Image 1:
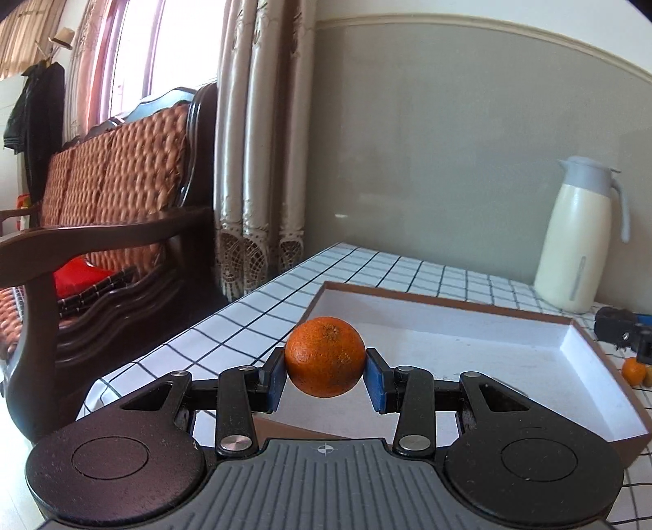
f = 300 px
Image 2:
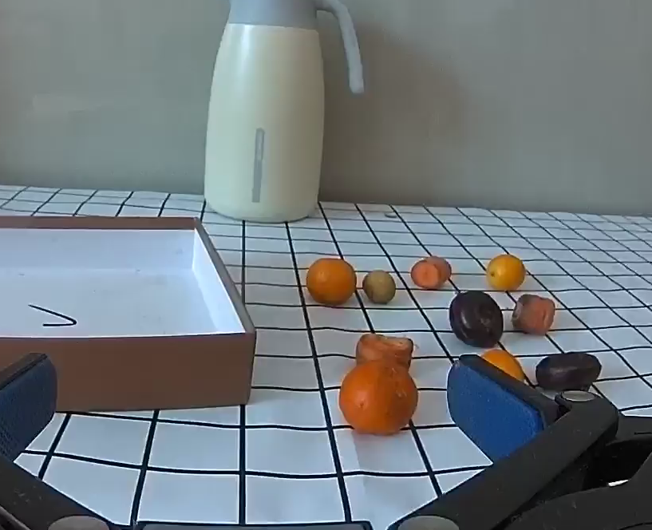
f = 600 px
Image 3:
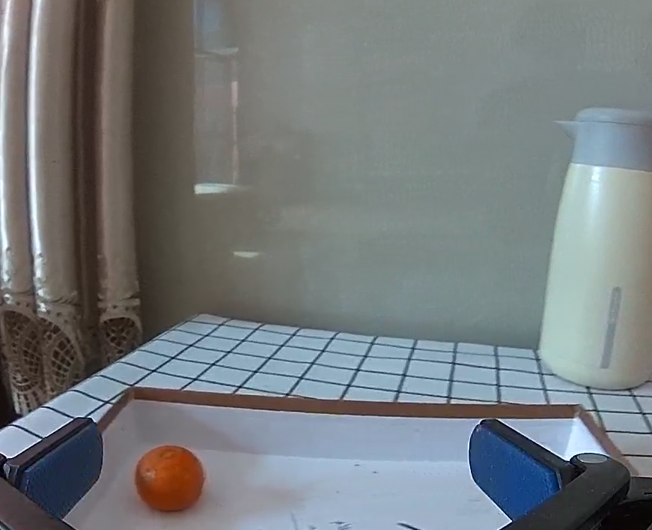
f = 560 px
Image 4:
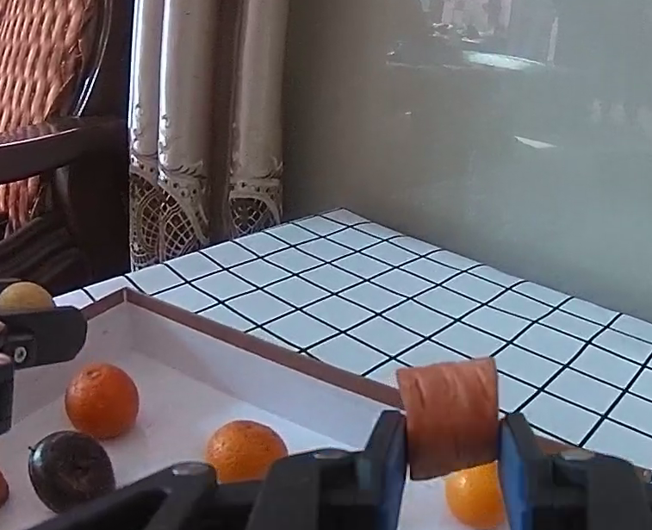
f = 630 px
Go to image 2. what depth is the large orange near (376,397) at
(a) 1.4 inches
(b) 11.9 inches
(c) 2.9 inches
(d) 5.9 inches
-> (b) 11.9 inches
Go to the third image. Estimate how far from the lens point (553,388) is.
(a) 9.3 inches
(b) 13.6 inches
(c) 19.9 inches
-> (c) 19.9 inches
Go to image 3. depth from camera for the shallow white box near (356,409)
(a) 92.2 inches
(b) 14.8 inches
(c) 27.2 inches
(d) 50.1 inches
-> (b) 14.8 inches
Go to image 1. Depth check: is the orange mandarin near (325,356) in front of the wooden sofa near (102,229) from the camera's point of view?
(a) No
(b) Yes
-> (b) Yes
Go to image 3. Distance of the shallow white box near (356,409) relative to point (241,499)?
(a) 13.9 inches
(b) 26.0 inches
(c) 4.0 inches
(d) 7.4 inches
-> (c) 4.0 inches
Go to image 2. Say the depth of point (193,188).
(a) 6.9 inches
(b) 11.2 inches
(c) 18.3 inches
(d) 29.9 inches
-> (d) 29.9 inches
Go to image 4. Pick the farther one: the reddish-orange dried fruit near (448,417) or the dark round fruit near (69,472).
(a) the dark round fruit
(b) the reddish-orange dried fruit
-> (a) the dark round fruit
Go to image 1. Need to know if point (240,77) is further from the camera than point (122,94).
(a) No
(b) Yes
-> (a) No
